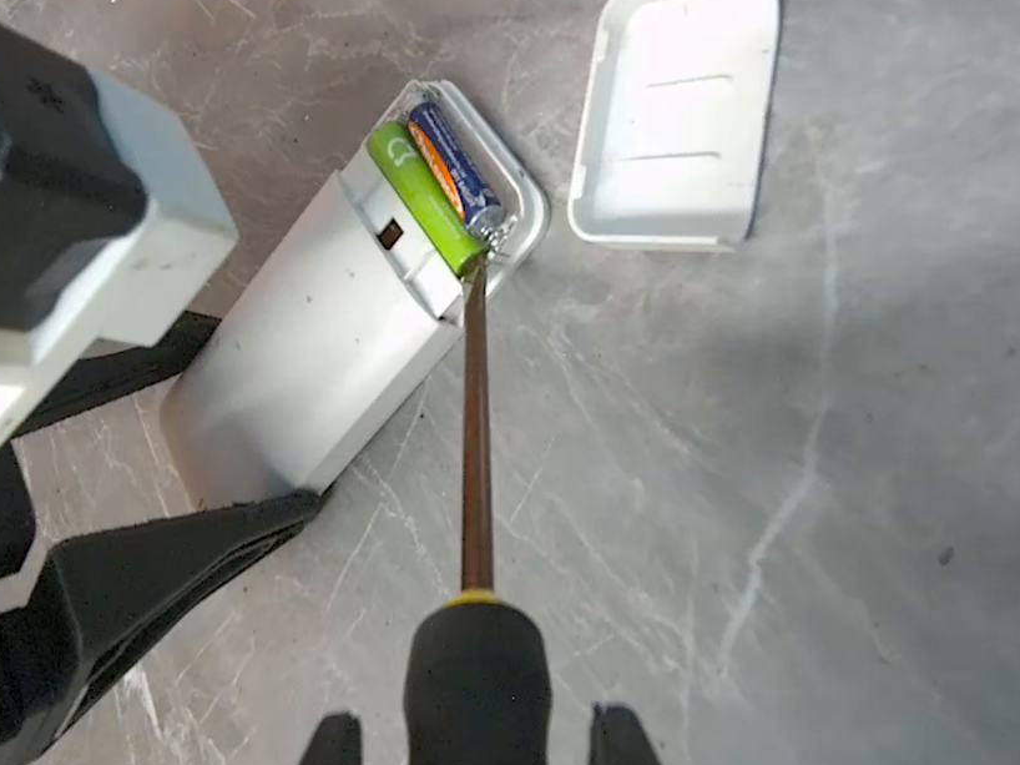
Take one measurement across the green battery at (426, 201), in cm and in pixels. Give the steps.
Real size ≈ 4.2 cm
Edges: (377, 126), (468, 263)
Size in the image = √((468 − 377)² + (263 − 126)²) = 164 px
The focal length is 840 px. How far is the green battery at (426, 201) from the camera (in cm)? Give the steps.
Distance = focal length × real size ÷ size in the image = 840 × 4.2 ÷ 164 = 21.5 cm
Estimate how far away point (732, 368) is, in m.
0.16
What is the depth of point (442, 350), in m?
0.21
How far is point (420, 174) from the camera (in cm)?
20.6
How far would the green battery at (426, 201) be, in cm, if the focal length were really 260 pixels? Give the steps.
Distance = focal length × real size ÷ size in the image = 260 × 4.2 ÷ 164 = 6.7 cm
